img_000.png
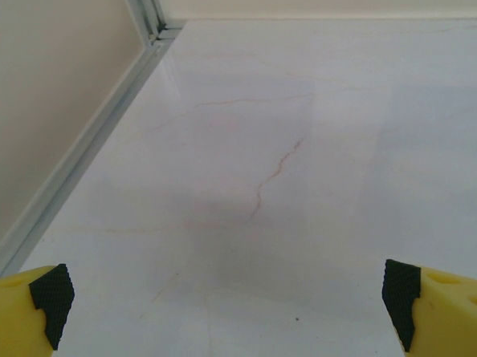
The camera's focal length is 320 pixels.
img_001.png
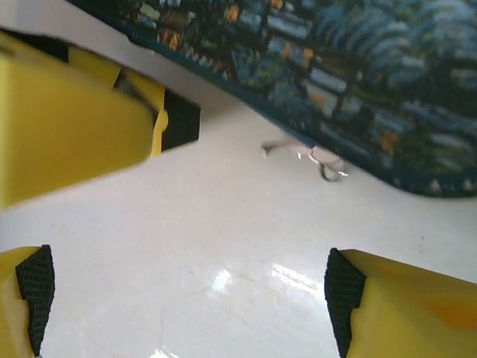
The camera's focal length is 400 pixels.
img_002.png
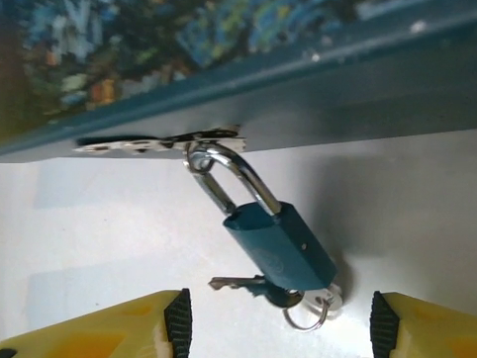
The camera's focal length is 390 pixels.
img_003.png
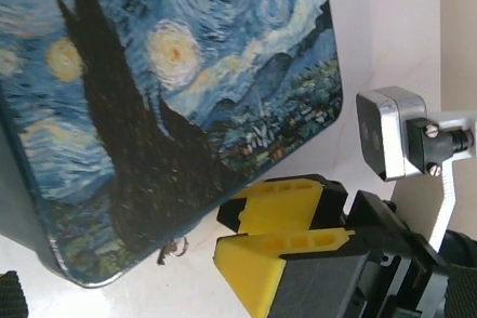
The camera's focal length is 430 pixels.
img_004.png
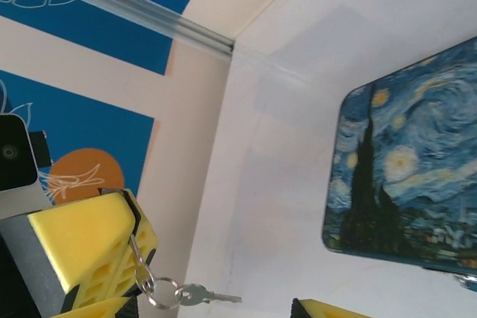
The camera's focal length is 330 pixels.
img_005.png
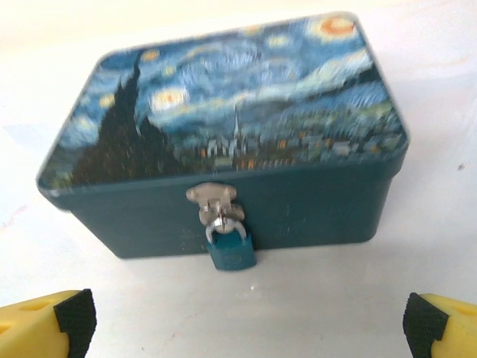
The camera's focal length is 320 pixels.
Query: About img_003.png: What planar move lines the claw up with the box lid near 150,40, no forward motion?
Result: 26 millimetres left; 41 millimetres up
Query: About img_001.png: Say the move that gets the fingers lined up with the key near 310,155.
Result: 41 millimetres right; 1 millimetre up
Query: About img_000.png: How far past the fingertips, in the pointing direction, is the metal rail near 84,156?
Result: 248 millimetres
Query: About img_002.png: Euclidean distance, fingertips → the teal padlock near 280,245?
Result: 15 millimetres
